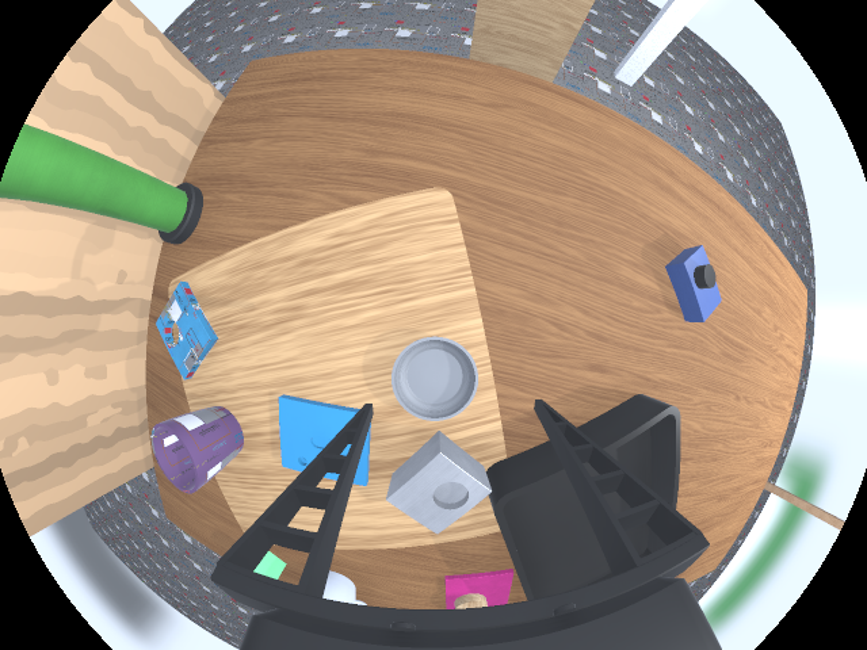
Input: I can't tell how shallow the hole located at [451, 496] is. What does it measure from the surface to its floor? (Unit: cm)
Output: 1.0
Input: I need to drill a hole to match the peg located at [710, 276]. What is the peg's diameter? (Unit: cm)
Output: 3.0
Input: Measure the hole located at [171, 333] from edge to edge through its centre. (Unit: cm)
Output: 3.7
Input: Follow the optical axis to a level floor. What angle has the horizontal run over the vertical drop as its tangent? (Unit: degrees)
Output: 2
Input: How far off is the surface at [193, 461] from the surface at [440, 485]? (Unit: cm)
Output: 25.1
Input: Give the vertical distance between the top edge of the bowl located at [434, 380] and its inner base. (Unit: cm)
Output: 1.6
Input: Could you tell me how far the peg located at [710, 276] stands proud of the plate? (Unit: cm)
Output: 1.9
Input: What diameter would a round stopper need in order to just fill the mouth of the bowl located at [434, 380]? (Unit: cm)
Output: 7.6
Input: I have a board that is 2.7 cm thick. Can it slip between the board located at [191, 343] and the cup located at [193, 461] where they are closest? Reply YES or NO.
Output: YES.
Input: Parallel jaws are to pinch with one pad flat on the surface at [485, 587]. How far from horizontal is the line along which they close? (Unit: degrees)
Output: 89
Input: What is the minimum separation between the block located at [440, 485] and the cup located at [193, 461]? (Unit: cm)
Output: 19.1
